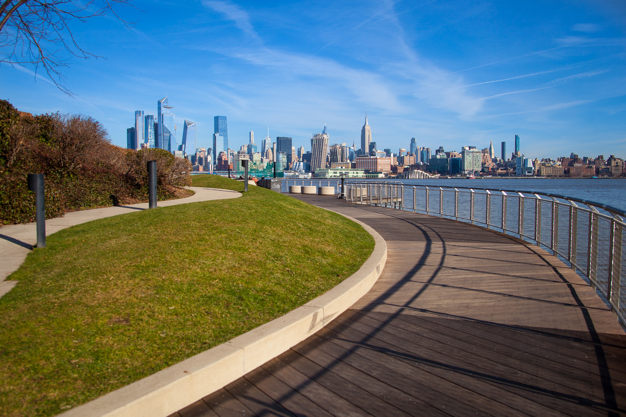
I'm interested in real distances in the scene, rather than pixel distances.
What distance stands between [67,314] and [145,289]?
76 cm

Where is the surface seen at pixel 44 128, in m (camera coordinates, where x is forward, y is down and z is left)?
(11.58, -2.40, 8.06)

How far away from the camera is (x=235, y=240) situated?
615 centimetres

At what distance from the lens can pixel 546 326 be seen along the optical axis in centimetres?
416

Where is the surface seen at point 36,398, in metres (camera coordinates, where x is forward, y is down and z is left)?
(2.49, 1.23, 1.79)

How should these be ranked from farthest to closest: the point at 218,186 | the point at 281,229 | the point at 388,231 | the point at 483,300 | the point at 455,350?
the point at 218,186 > the point at 388,231 > the point at 281,229 > the point at 483,300 > the point at 455,350

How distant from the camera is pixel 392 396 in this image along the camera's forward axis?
115 inches

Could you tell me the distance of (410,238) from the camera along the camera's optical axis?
9.77 meters

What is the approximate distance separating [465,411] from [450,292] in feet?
9.18

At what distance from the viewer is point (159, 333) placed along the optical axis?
3.44 metres

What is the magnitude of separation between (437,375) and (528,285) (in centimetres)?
322

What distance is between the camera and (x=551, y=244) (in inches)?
304

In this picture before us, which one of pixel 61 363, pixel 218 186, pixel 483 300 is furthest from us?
pixel 218 186

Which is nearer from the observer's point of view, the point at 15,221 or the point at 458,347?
the point at 458,347

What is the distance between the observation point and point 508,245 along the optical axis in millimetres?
8695

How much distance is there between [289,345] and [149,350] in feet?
4.12

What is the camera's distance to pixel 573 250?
6410mm

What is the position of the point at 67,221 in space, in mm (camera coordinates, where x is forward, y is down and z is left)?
(8719, 301, 5544)

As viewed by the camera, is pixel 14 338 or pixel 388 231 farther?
pixel 388 231

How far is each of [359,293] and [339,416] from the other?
8.36 ft

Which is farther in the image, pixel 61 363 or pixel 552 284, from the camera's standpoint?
pixel 552 284

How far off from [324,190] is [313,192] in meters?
1.62

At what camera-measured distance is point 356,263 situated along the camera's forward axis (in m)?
6.34
